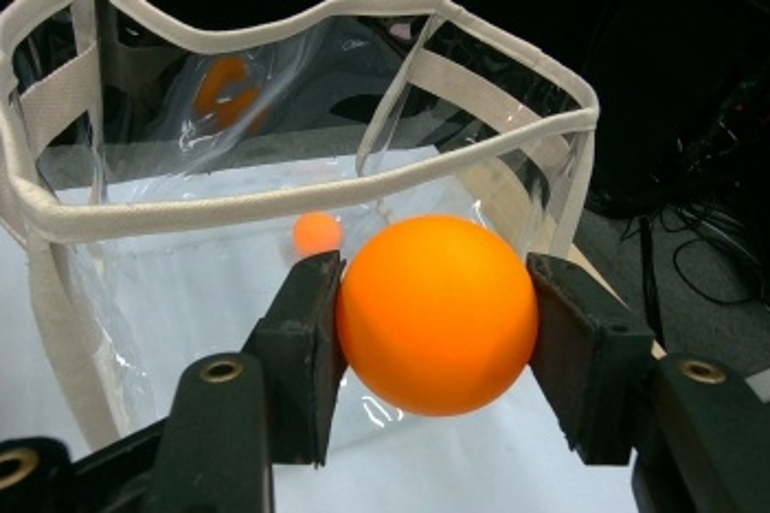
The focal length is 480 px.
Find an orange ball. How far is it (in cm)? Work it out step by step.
Pixel: (319, 231)
Edge pixels: (292, 234), (341, 234)
Apparent size = 341 − 292 = 49 px
Real size ≈ 3.9 cm
Depth = focal length × real size ÷ apparent size = 480 × 3.9 ÷ 49 = 38.2 cm
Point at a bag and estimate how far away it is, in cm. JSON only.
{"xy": [376, 77], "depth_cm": 33.5}
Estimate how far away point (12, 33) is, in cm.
17.8
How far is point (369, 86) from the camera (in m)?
0.342
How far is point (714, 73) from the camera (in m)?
1.300
